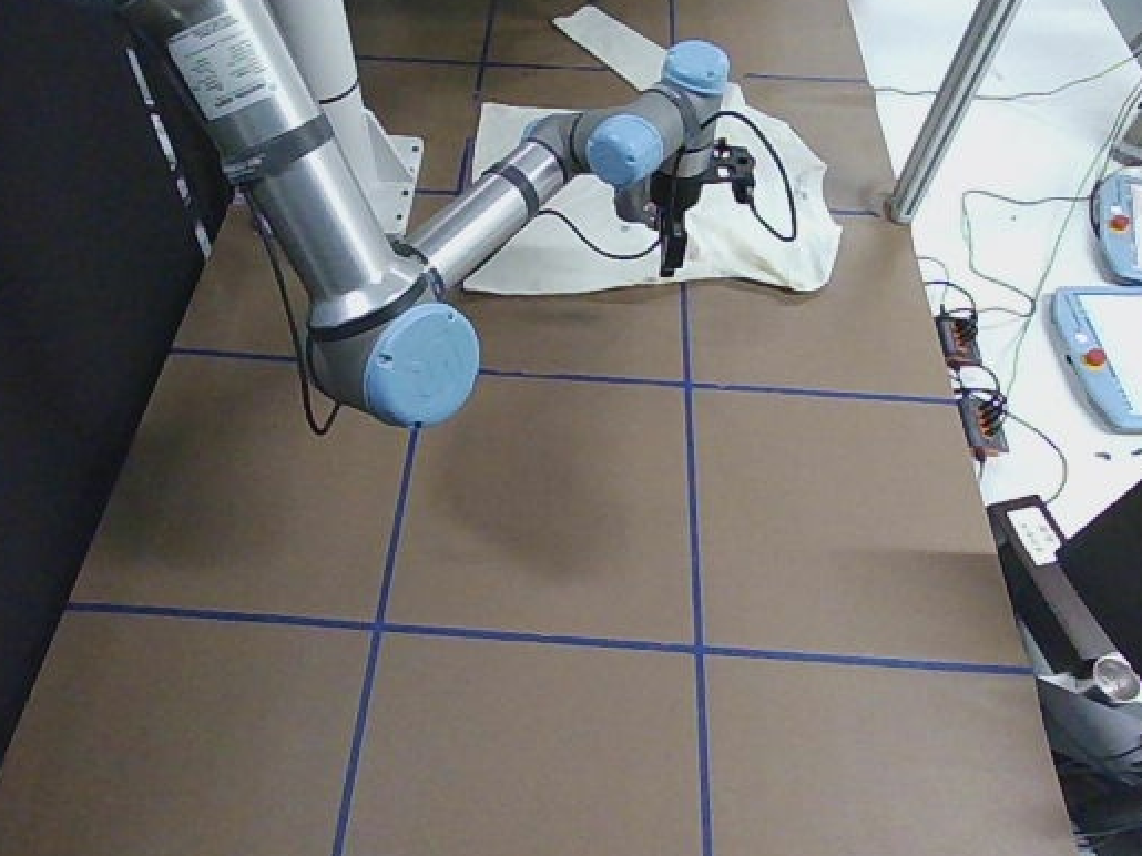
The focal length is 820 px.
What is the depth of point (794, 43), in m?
1.77
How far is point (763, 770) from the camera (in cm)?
92.9
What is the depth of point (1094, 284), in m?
1.48
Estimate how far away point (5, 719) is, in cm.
99.3
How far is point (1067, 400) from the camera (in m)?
1.35
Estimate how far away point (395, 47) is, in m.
1.74
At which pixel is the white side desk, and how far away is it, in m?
(1001, 205), 1.618 m
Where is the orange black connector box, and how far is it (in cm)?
(956, 333), 138.0 cm
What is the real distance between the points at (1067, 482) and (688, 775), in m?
0.77
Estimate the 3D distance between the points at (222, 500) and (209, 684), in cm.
25.0
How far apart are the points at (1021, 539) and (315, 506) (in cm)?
97.3
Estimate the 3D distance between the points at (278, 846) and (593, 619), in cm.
43.2
